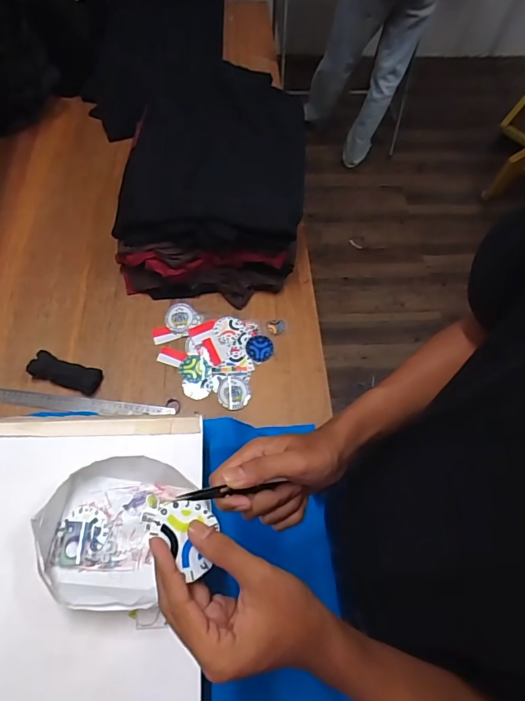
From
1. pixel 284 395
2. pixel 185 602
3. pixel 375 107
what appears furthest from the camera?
pixel 375 107

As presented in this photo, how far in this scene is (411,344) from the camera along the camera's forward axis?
179.1cm

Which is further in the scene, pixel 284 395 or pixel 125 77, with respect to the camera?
pixel 125 77

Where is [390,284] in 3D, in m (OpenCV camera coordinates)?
(0.573, -0.294, 1.934)

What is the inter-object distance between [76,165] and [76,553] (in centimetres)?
89.1

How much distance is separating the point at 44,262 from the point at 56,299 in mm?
102

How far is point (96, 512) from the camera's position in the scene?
0.532 metres

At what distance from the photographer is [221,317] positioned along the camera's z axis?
0.870m

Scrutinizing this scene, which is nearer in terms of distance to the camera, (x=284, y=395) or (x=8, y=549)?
(x=8, y=549)

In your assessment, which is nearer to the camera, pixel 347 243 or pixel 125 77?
pixel 125 77

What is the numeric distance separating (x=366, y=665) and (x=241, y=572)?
11.4 cm

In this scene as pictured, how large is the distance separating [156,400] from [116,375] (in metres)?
0.090

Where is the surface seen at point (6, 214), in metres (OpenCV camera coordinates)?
(-0.576, -0.307, 0.967)

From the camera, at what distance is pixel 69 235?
3.098 feet

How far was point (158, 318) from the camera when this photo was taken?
867mm

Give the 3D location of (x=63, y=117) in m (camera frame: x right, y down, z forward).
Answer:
(-0.517, -0.605, 1.113)

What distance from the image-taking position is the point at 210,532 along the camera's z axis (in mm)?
328

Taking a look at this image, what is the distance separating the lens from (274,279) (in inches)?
34.74

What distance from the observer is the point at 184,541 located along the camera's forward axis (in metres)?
0.329

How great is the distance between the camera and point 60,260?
920 millimetres

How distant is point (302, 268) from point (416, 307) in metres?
1.078

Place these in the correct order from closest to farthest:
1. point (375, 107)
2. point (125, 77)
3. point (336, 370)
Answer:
point (125, 77) → point (336, 370) → point (375, 107)

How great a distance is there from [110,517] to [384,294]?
1617 millimetres
